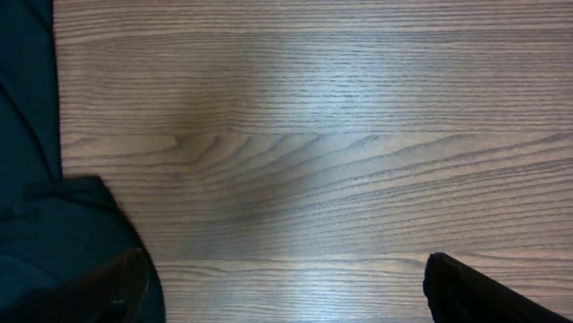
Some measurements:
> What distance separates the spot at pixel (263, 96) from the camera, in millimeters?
262
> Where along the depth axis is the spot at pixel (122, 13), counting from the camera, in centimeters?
24.7
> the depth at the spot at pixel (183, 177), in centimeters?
27.2
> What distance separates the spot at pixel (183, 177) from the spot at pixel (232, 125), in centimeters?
6.8
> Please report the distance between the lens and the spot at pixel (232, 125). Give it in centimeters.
26.6
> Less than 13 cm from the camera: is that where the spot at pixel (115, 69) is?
No
